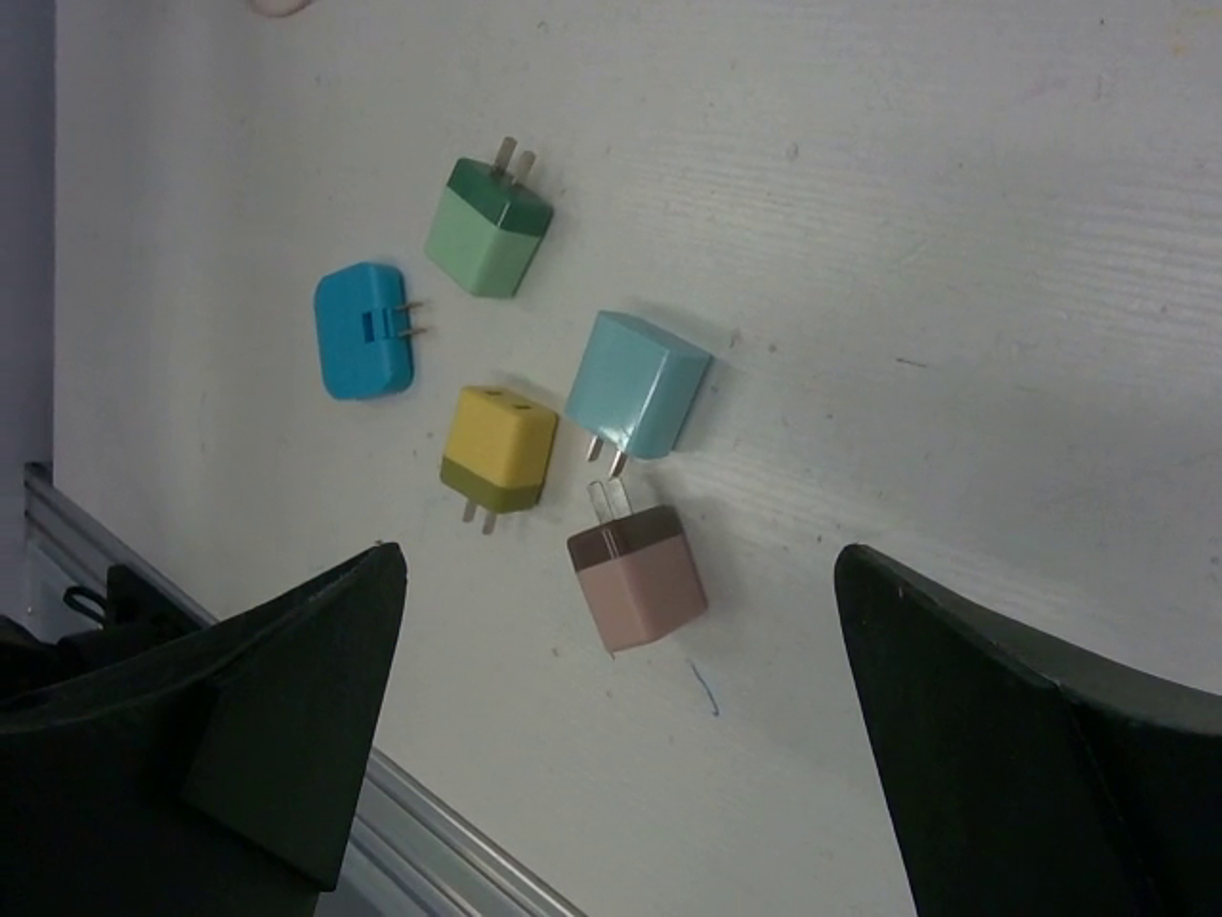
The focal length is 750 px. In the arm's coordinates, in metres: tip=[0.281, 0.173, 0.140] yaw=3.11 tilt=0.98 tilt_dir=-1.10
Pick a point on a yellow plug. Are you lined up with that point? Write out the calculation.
Yellow plug: at (499, 447)
Going straight down, the gripper lands at: (845, 504)
Offset right in the image: about -0.136 m
Offset up in the image: about 0.017 m
Image right, in the arm's axes = (cos(yaw), sin(yaw)) = (cos(3.11), sin(3.11)) = (-1.000, 0.032)
Image up, in the arm's axes = (-sin(yaw), cos(yaw)) = (-0.032, -1.000)
Move = offset right * image right + offset up * image up = -0.136 * (-1.000, 0.032) + 0.017 * (-0.032, -1.000) = (0.135, -0.021) m
Goal = tip + move = (0.281, 0.173) + (0.135, -0.021) = (0.416, 0.152) m
Length of the move = sqrt(0.135^2 + (-0.021)^2) = 0.137 m
Lined up (within 0.02 m)? 0.137 >= 0.02, so no
